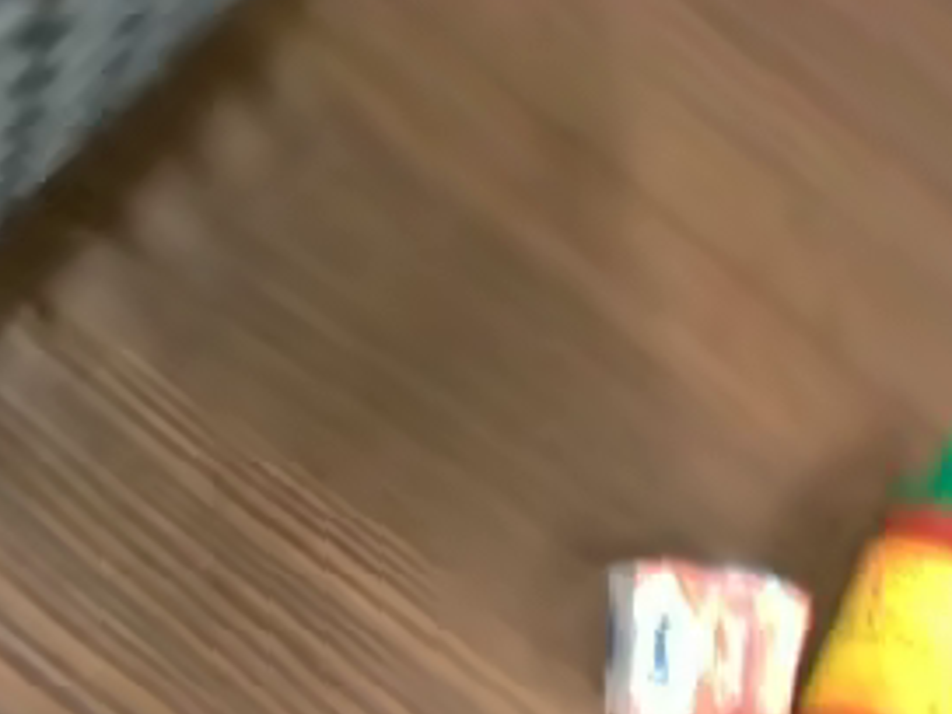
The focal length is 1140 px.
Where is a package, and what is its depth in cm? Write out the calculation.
Location: (705, 617)
Opposite edges: (611, 648), (800, 654)
Apparent size = sqrt((800 - 611)^2 + (654 - 648)^2) = 189 px
Actual size: about 6.9 cm
Distance from the camera = focal length * actual size / apparent size = 1140 * 6.9 / 189 = 41.6 cm
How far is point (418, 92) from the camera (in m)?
0.430
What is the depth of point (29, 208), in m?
0.376
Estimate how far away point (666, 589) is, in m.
0.390
